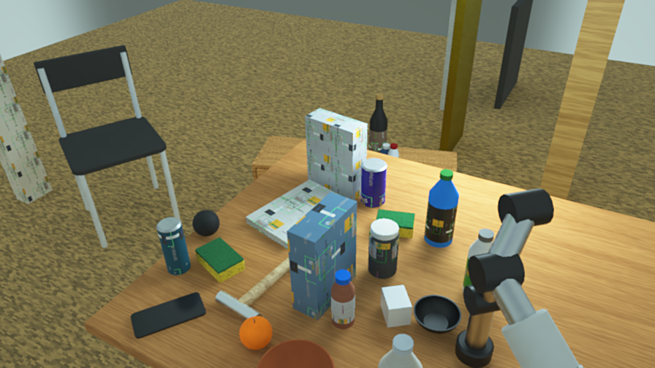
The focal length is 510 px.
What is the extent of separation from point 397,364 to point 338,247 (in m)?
0.323

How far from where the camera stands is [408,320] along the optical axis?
1.039 m

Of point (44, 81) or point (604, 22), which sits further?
point (44, 81)

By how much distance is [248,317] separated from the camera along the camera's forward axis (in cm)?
104.4

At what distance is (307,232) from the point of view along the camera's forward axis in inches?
38.05

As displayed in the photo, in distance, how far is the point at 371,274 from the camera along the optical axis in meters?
1.158

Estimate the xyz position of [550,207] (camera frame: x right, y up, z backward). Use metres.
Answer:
(0.310, -0.032, -0.713)

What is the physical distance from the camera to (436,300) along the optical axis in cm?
106.9

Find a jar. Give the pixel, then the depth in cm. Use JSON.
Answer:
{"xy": [383, 248], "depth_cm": 110.0}

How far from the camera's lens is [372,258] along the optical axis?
1130 millimetres

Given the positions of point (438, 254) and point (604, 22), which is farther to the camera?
point (604, 22)

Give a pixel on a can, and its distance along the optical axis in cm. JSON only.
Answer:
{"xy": [373, 182], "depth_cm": 132.9}

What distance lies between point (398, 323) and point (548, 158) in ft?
5.723

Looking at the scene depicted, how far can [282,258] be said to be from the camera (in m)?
1.219

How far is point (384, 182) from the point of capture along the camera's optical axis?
1.346 m

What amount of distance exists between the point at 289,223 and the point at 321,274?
0.316 m

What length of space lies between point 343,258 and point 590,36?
1.665m

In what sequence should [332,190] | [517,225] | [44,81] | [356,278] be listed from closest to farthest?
[517,225] → [356,278] → [332,190] → [44,81]

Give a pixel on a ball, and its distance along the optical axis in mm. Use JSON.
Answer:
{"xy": [205, 223], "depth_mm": 1253}

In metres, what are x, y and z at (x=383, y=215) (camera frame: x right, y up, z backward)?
(0.141, -0.078, -1.296)
